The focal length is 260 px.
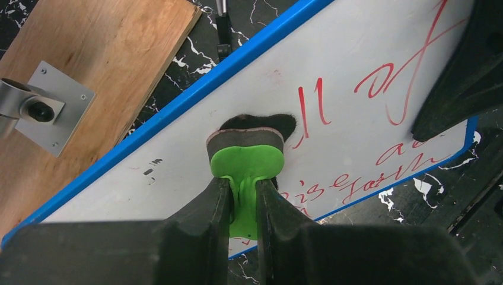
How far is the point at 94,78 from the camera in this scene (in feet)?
1.126

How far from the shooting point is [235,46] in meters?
0.334

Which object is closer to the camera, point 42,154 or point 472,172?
point 472,172

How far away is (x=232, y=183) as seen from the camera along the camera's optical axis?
122 mm

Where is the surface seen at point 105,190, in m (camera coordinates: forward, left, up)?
(0.144, 0.080, -0.025)

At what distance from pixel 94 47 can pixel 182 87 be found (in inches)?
5.35

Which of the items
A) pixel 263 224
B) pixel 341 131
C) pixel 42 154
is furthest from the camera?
pixel 42 154

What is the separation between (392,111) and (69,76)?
1.289ft

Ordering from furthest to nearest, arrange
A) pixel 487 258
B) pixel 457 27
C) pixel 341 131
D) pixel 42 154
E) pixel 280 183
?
pixel 42 154, pixel 487 258, pixel 280 183, pixel 341 131, pixel 457 27

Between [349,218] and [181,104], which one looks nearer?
[181,104]

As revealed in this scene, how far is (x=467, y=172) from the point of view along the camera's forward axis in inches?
11.31

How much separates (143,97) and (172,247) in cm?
32.9

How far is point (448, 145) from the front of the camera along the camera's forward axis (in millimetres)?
197

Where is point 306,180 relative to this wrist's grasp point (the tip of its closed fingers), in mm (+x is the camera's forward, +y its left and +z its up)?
(37, -46, -8)

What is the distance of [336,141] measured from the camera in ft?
0.501

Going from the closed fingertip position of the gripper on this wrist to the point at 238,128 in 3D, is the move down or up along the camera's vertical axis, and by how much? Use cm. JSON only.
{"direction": "up", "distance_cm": 2.6}

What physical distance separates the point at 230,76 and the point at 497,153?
1.125ft

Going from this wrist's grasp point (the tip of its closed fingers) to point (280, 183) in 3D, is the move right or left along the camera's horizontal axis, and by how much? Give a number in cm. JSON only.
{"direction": "right", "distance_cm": 2.6}

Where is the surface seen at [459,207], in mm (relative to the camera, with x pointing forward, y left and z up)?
(286, -240, -71)

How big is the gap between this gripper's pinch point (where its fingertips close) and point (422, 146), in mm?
138

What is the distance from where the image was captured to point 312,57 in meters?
0.104

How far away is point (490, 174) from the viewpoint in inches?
11.21

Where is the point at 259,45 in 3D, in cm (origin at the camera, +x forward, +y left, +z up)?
(9.8, -0.5, 3.8)

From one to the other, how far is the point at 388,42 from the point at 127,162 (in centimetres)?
13.3

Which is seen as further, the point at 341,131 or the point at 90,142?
the point at 90,142

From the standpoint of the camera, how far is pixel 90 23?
1.154 feet

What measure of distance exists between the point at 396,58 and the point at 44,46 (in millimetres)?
441
